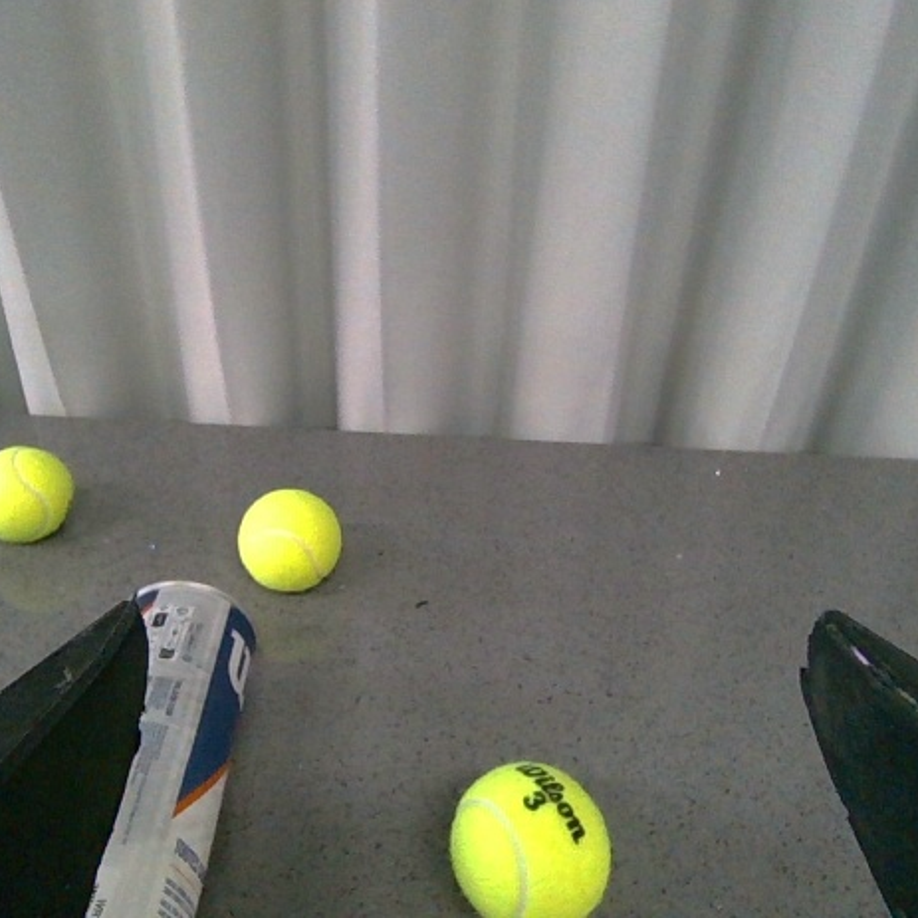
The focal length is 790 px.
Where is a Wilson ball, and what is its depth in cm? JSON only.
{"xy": [532, 839], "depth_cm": 30.7}
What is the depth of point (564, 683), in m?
0.46
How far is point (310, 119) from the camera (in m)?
0.61
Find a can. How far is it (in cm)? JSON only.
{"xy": [181, 728], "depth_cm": 35.0}
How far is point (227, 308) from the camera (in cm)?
66.5
